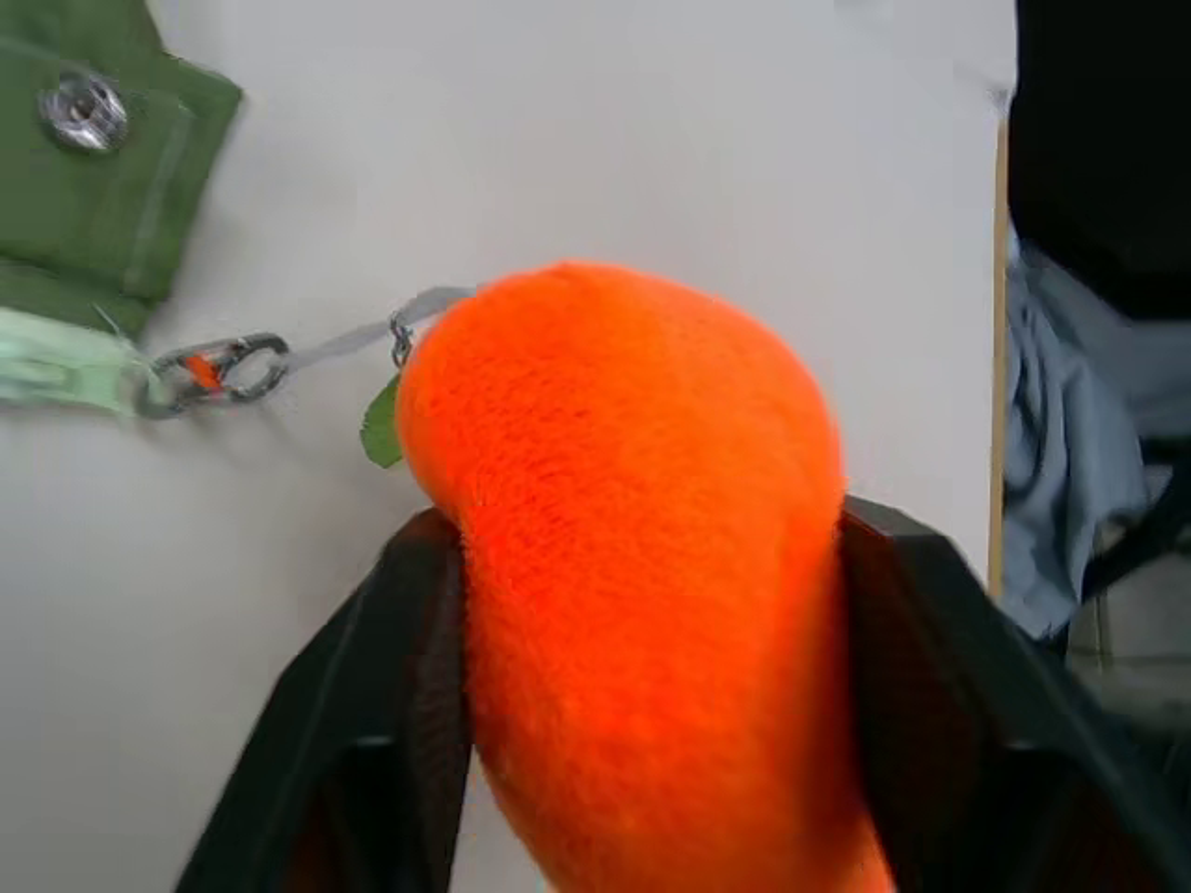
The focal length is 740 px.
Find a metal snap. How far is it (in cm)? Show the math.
Location: (84, 116)
Endpoints: (60, 83), (115, 149)
Span in pixels = √((115 - 60)² + (149 - 83)²) = 86 px
Actual span ≈ 1.6 cm
Depth = focal length · actual span / span in pixels = 740 · 1.6 / 86 = 13.8 cm
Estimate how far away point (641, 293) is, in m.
0.085
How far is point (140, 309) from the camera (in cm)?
13.9
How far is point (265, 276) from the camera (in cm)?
14.8
